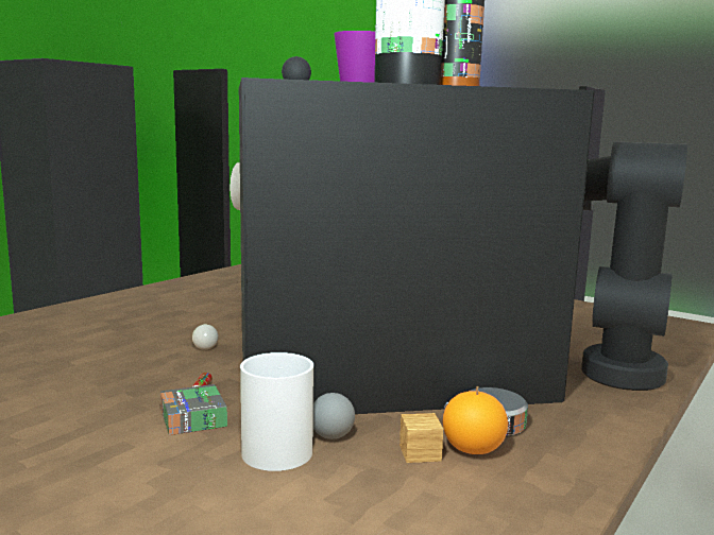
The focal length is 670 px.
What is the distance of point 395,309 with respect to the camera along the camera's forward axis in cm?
87.7

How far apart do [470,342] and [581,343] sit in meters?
0.40

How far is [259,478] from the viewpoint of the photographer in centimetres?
73.4

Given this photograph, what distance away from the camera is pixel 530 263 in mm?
898

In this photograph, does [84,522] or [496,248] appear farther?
[496,248]

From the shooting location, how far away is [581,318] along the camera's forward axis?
136.8cm

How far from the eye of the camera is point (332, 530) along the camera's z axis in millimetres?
644

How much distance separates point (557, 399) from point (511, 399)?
0.379 feet

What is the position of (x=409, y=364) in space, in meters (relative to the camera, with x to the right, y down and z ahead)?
(0.070, 0.130, 0.897)

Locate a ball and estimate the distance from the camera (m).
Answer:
(333, 415), 0.801 m

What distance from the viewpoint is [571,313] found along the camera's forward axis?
92.5 cm

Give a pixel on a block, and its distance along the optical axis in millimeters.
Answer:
(421, 437), 769 millimeters

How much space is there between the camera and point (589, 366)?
1039 millimetres

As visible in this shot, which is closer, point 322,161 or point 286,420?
point 286,420

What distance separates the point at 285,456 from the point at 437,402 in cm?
25.5

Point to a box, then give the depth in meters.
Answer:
(192,409), 0.837 meters

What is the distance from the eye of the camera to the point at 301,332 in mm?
860

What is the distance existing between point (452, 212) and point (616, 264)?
320mm

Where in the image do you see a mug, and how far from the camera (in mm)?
(276, 411), 735 mm

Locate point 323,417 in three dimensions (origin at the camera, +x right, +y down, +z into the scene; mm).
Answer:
(-40, 180, 802)

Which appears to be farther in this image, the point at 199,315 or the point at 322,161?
the point at 199,315
